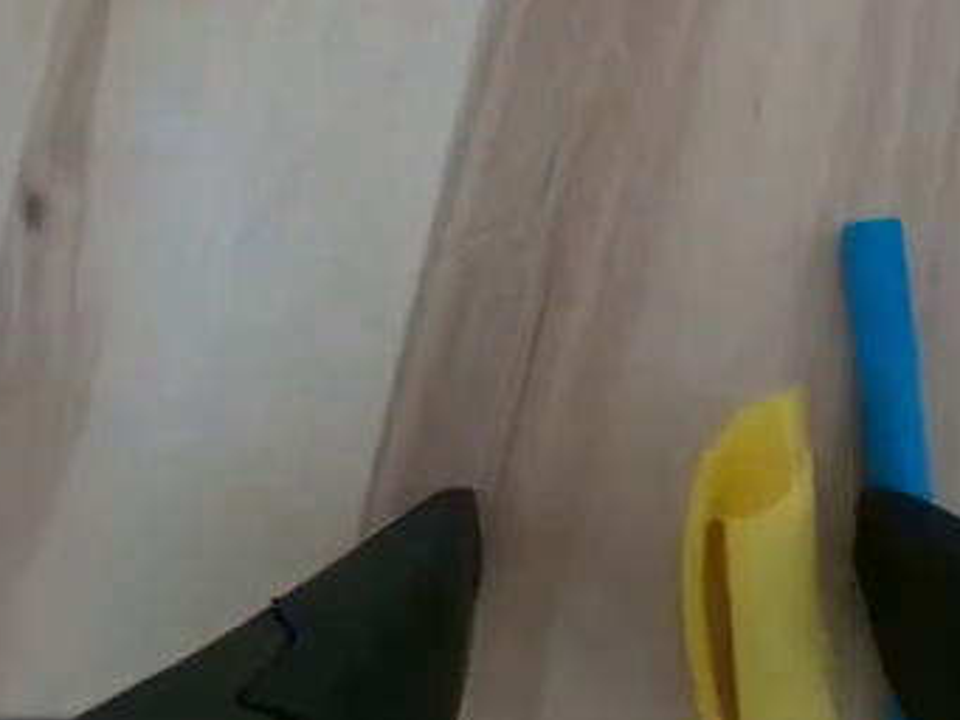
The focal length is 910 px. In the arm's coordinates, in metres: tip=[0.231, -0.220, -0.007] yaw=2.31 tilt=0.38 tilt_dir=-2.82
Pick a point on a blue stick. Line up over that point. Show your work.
Blue stick: pixel (891, 471)
Spot straight below the gripper: (655, 519)
Gap right in the picture ≈ 0.029 m
Gap up in the picture ≈ 0.008 m
Picture right, in the arm's axes = (cos(yaw), sin(yaw)) = (cos(2.31), sin(2.31)) = (-0.674, 0.739)
Picture up, in the arm's axes = (-sin(yaw), cos(yaw)) = (-0.739, -0.674)
Move = gap right × picture right + gap up × picture up = 0.029 × (-0.674, 0.739) + 0.008 × (-0.739, -0.674) = (-0.025, 0.016) m
New position = tip + move = (0.231, -0.220) + (-0.025, 0.016) = (0.206, -0.204) m
Length of the move = √((-0.025)² + 0.016²) = 0.030 m
Lined up before moving (within 0.02 m)? 0.030 ≥ 0.02, so no
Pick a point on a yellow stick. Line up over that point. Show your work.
Yellow stick: pixel (758, 622)
Spot straight below the gripper: (655, 519)
Gap right in the picture ≈ 0.010 m
Gap up in the picture ≈ -0.011 m
Picture right, in the arm's axes = (cos(yaw), sin(yaw)) = (cos(2.31), sin(2.31)) = (-0.674, 0.739)
Picture up, in the arm's axes = (-sin(yaw), cos(yaw)) = (-0.739, -0.674)
Move = gap right × picture right + gap up × picture up = 0.010 × (-0.674, 0.739) + (-0.011) × (-0.739, -0.674) = (0.001, 0.015) m
New position = tip + move = (0.231, -0.220) + (0.001, 0.015) = (0.232, -0.205) m
Length of the move = √(0.001² + 0.015²) = 0.015 m
Lined up before moving (within 0.02 m)? 0.015 < 0.02, so yes
